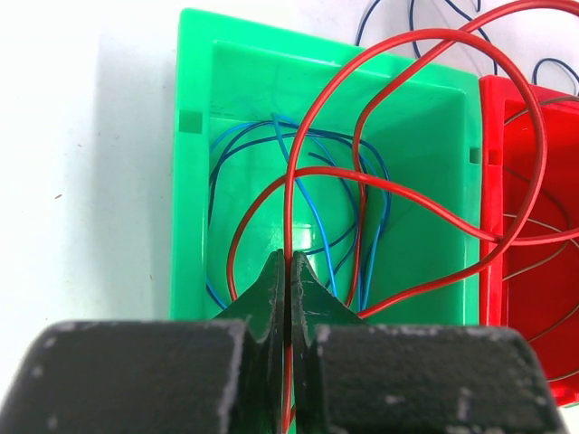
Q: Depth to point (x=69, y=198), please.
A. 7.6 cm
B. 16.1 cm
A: B.
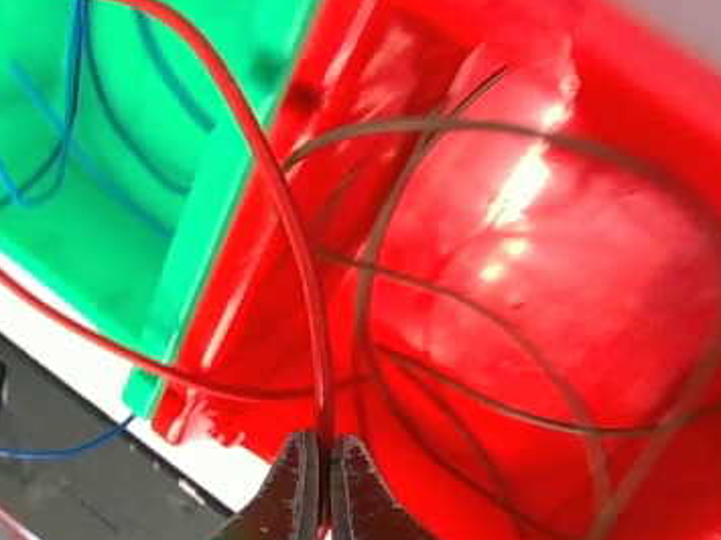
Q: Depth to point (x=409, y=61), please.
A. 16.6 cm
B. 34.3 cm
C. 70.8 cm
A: A.
